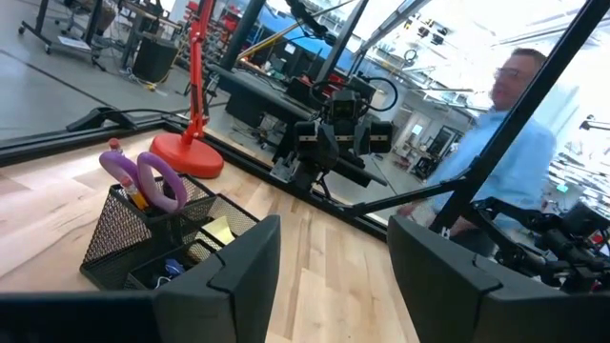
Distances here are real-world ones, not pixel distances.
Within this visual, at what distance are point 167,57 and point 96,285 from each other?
12.731ft

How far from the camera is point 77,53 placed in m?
3.231

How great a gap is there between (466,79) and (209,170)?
441.1 centimetres

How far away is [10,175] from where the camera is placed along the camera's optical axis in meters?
0.325

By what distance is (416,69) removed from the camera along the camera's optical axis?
4.257 metres

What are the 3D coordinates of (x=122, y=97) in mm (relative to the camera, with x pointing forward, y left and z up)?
(2946, 1786, 741)

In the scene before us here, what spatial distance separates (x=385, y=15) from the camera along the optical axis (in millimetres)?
3589

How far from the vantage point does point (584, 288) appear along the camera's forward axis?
0.598 m

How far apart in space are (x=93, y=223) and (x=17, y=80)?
2.813 m

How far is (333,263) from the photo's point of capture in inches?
20.81

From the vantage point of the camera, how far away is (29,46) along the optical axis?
2886mm

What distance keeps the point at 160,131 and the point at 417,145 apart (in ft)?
13.430

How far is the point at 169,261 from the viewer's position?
299mm

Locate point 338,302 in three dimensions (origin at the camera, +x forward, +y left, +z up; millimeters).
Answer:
(437, -44, -182)

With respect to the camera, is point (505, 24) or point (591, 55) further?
point (505, 24)

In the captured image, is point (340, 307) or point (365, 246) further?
point (365, 246)

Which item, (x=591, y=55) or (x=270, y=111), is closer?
(x=270, y=111)
